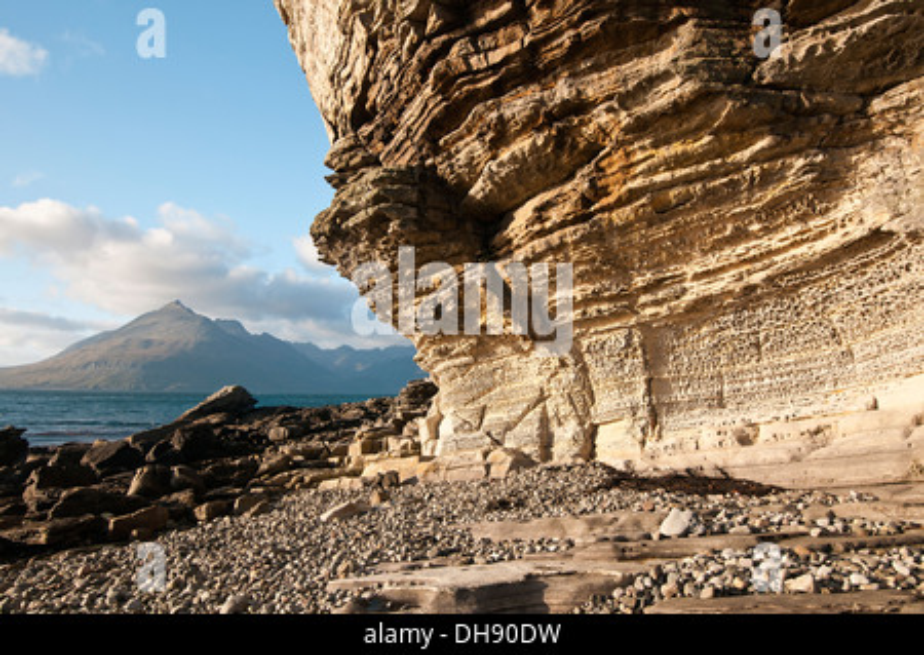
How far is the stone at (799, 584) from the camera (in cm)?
579.3
